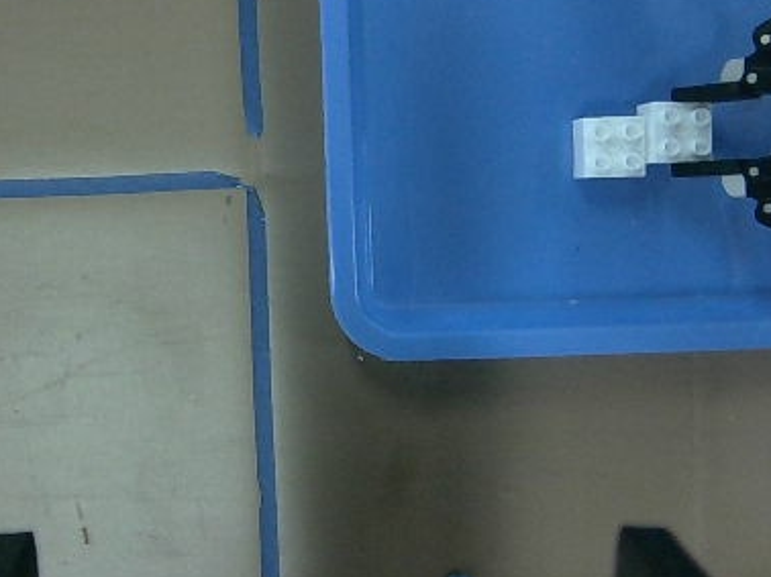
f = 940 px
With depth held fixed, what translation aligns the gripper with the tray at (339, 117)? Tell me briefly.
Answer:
Translate 1.2 in to the right and 2.6 in up.
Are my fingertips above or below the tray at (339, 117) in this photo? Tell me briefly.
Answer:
The fingertips appear below the tray at (339, 117) in the photo.
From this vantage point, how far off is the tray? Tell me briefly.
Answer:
Roughly 19.2 in.
